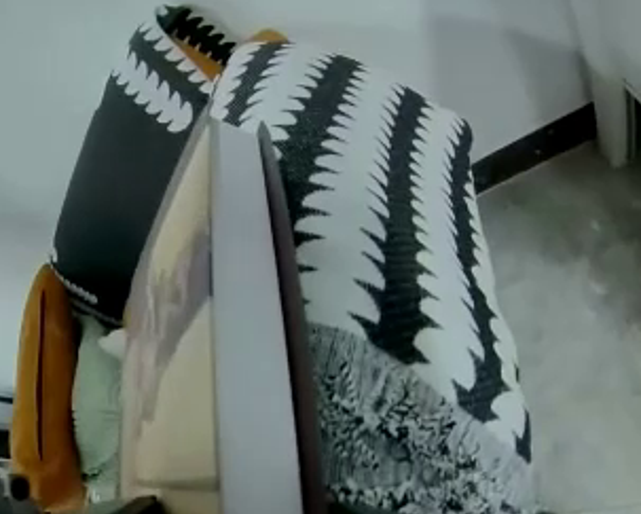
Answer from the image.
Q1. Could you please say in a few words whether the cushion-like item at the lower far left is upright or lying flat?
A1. It is upright

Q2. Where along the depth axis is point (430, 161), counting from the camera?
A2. 0.260 m.

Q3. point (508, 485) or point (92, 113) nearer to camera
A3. Point (508, 485).

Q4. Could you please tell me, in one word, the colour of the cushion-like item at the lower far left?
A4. Orange

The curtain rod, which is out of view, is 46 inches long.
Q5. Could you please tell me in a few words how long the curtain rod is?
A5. 46 inches

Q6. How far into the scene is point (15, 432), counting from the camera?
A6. 0.322 m.

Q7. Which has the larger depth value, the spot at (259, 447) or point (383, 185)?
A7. Point (383, 185).

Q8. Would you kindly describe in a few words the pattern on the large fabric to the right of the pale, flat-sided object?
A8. Jagged black and white stripes

